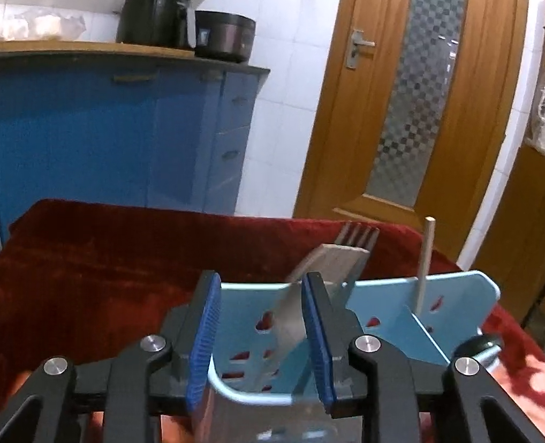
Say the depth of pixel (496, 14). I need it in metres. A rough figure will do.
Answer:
about 0.98 m
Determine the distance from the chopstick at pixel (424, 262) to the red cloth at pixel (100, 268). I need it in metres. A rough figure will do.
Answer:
about 0.27 m
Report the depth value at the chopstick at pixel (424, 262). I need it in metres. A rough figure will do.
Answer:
about 0.17 m
